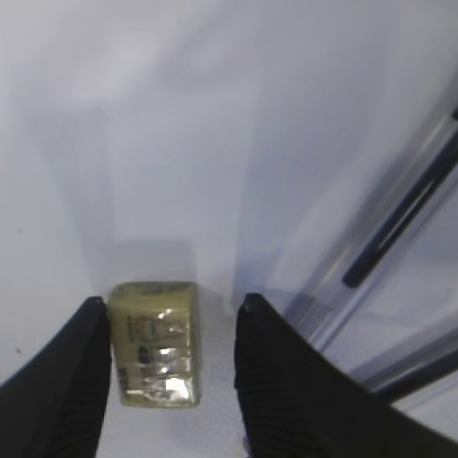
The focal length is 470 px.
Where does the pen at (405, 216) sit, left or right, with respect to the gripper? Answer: Right.
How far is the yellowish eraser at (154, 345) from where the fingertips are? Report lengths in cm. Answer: 1.0cm.
